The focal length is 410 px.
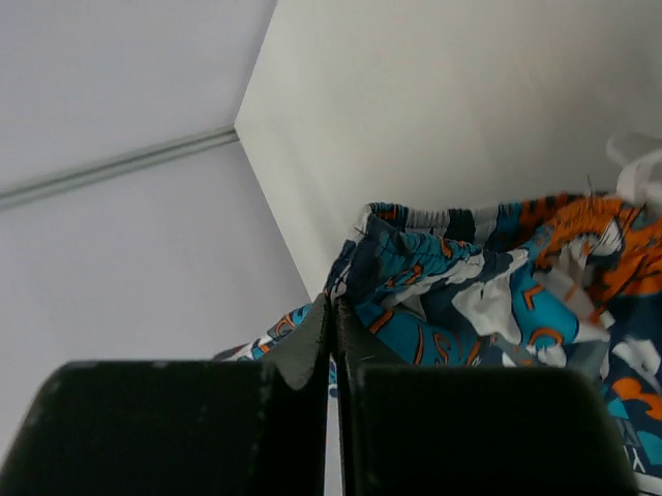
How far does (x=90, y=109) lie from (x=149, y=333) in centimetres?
41.7

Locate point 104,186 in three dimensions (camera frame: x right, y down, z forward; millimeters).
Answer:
(-439, -98, 745)

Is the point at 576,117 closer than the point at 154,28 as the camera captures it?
Yes

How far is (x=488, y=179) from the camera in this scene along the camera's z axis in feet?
1.121

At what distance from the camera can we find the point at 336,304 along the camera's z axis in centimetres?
13.4

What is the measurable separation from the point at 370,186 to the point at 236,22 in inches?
11.11

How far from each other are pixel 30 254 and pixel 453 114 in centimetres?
74.3

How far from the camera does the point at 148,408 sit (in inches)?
1.26

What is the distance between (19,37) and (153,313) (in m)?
0.506

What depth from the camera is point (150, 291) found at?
0.751m

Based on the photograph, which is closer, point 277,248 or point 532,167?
point 532,167

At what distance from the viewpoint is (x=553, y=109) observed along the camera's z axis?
27.1cm

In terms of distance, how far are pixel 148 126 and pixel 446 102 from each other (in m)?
0.535

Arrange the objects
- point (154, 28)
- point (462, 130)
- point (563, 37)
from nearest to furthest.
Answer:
point (563, 37), point (462, 130), point (154, 28)

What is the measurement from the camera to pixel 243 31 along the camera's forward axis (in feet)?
1.772

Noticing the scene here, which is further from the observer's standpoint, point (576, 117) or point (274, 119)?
point (274, 119)

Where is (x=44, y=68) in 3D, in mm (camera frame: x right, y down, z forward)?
(-318, -186, 429)

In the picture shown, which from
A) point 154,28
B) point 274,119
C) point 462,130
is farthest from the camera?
point 274,119

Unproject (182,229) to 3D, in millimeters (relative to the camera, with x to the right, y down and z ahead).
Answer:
(-306, -15, 792)

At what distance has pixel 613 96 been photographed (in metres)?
0.238

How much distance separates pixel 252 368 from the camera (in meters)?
0.035

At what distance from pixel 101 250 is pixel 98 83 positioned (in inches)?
13.89

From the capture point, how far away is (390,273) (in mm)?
148
